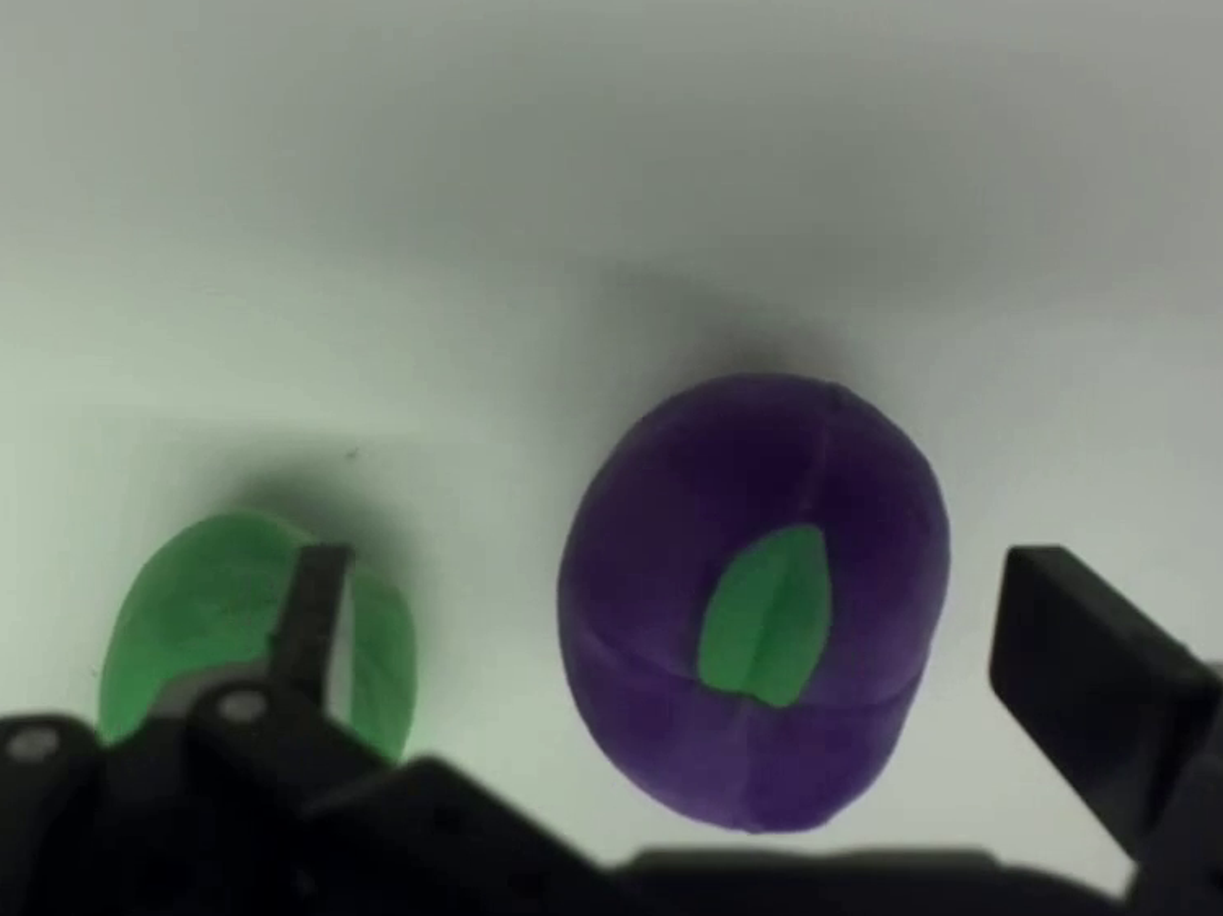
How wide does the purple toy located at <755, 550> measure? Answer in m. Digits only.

0.058

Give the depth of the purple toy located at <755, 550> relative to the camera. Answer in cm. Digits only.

17.8

